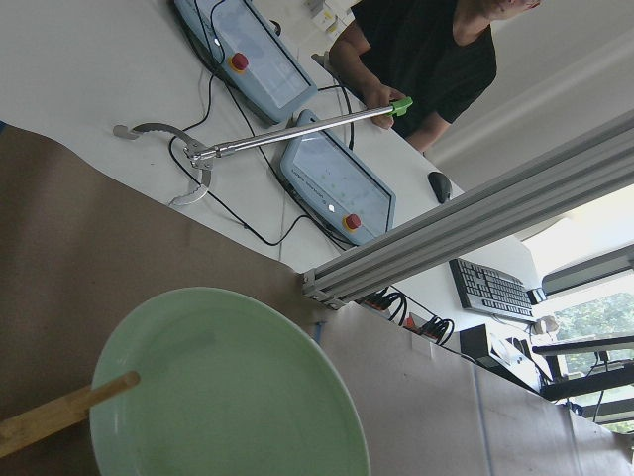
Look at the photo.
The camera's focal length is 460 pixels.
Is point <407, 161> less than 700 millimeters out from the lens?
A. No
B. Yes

A.

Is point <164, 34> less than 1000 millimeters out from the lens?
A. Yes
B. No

A.

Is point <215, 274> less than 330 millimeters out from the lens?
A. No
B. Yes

A.

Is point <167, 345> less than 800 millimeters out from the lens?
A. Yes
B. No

A.

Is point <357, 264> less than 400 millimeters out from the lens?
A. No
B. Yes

A.

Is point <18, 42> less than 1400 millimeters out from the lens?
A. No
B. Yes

B.

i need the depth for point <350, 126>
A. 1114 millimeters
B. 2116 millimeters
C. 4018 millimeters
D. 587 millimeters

A.

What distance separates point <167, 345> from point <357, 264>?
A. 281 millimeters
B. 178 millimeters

A.

